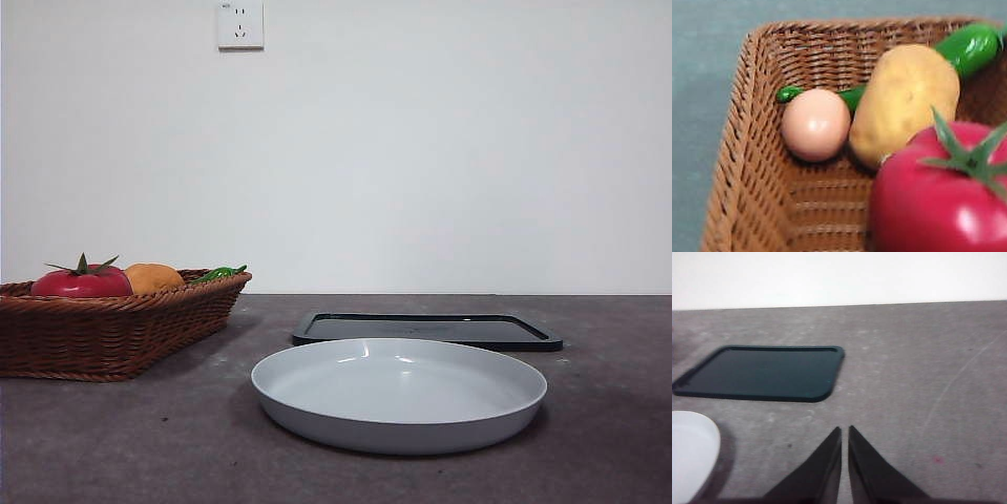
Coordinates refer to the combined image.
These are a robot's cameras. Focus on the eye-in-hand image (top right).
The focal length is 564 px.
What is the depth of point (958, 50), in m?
0.387
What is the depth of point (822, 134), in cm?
33.7
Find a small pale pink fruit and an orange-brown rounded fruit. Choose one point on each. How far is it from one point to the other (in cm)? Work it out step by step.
Small pale pink fruit: pixel (815, 125), depth ≈ 33.8 cm
Orange-brown rounded fruit: pixel (902, 102), depth ≈ 31.4 cm
Difference in the image plane ≈ 4.8 cm
Depth difference = 33.8 - 31.4 = 2.4 cm
Total distance = √(difference in the image plane² + depth difference²) = √(4.8² + 2.4²) = 5.4 cm
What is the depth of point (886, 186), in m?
0.250
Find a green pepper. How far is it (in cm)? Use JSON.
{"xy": [967, 48], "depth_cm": 38.7}
